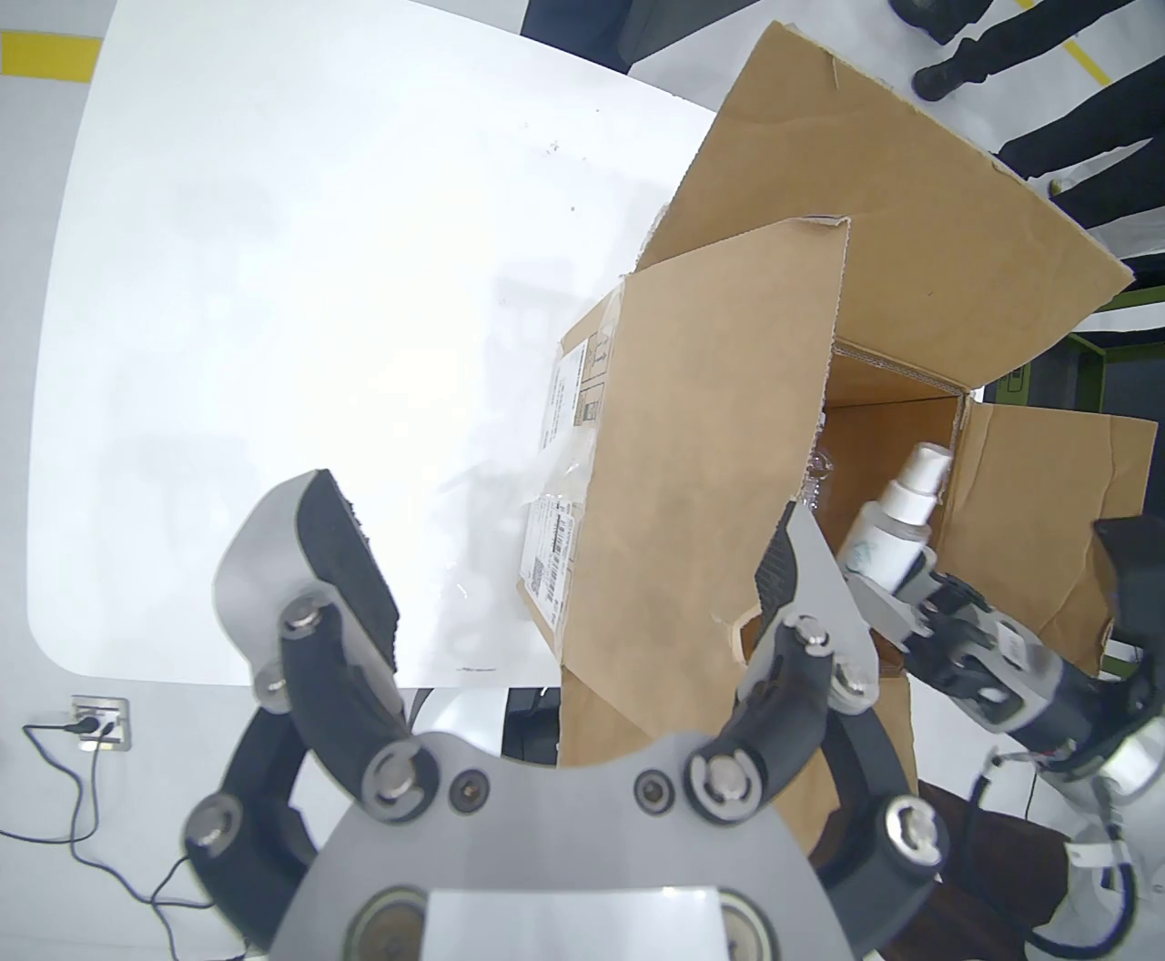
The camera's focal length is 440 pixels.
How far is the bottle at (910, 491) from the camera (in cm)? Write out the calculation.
Physical span ≈ 9.8 cm
Opposite edges: (866, 576), (935, 445)
Apparent span = √((935 − 866)² + (576 − 445)²) = 148 px
Depth = focal length × physical span / apparent span = 440 × 9.8 / 148 = 29.1 cm
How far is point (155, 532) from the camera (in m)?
0.328
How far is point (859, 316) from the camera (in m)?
0.270
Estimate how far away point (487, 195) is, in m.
0.374
